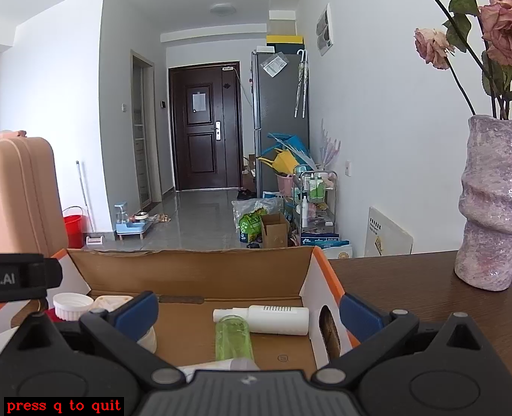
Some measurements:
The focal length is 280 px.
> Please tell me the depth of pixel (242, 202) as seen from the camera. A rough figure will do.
2.7 meters
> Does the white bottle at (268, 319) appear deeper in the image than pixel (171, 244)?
Nope
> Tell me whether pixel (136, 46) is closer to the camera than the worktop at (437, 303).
Nope
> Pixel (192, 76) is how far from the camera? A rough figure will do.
4.1 meters
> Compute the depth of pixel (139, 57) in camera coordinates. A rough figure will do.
3.0 meters
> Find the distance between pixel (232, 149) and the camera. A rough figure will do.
4.5 meters
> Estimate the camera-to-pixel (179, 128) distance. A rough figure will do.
4.3 meters
